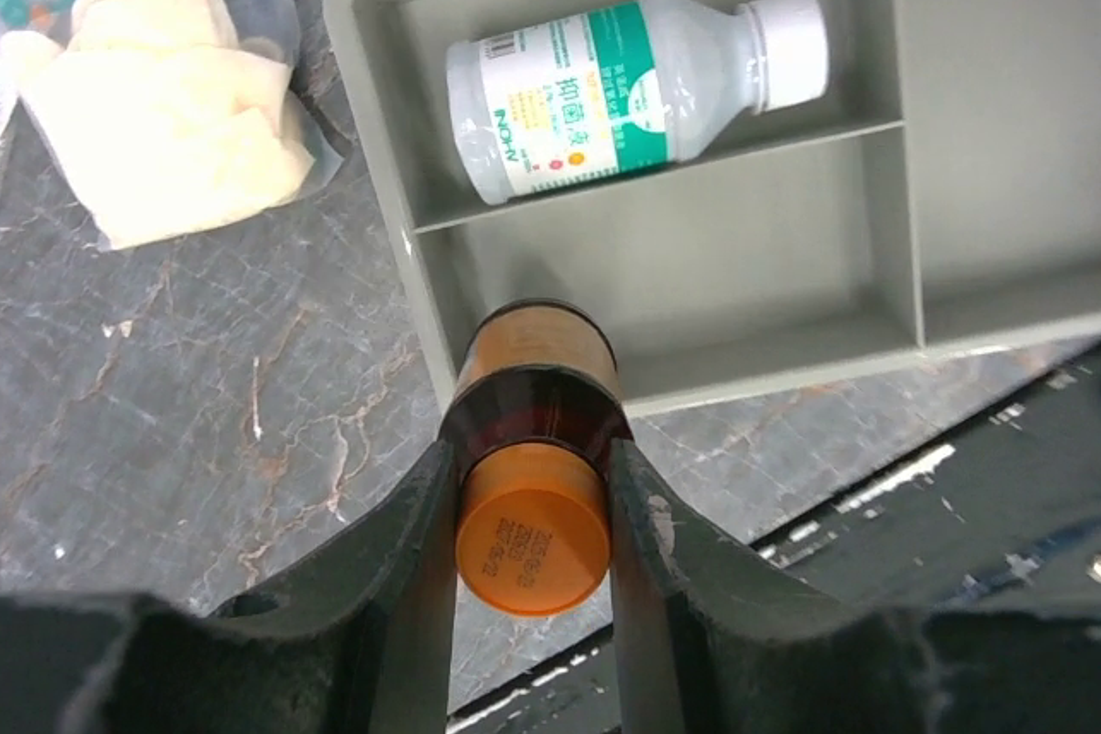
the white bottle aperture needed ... 42 mm.
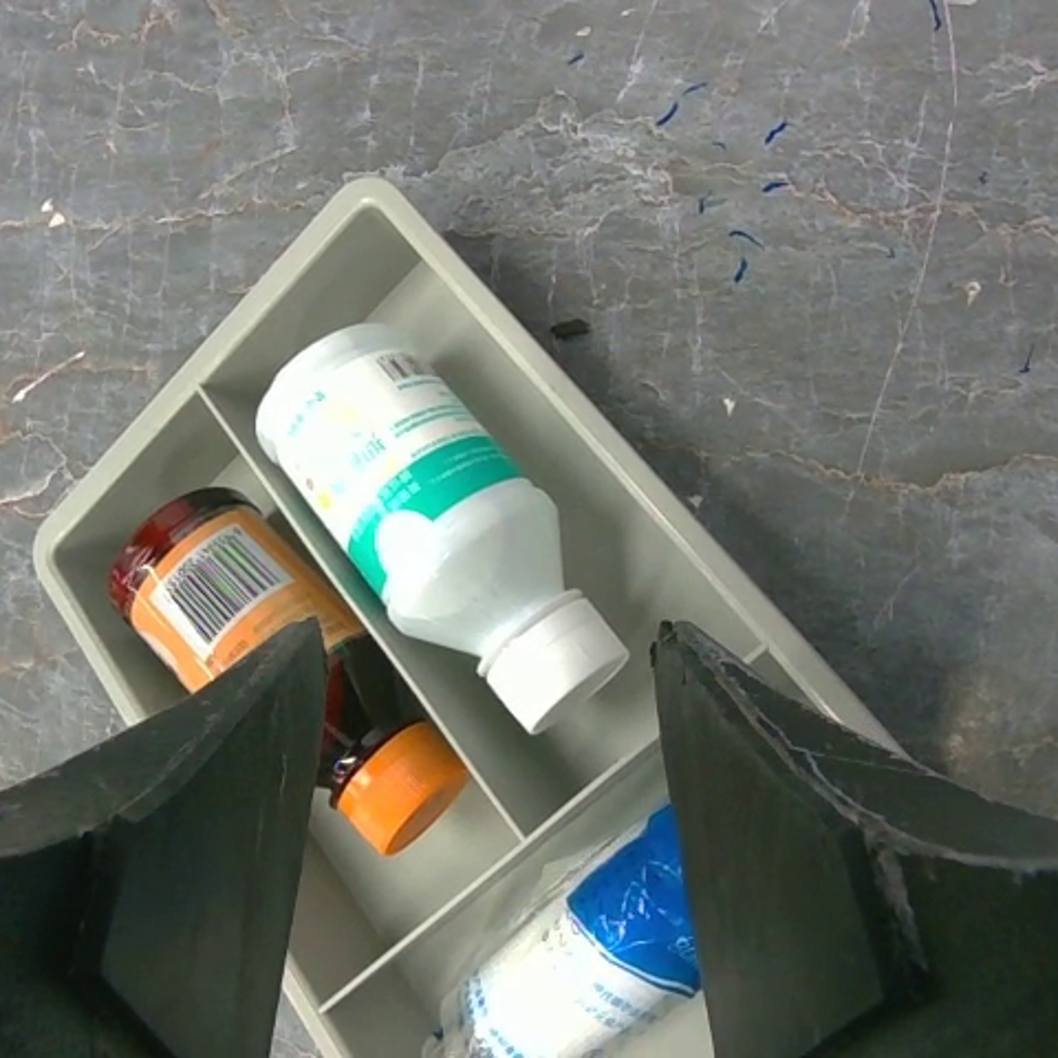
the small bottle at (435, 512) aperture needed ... 42 mm.
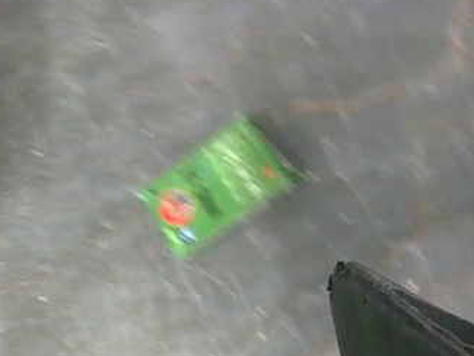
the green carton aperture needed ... 33 mm.
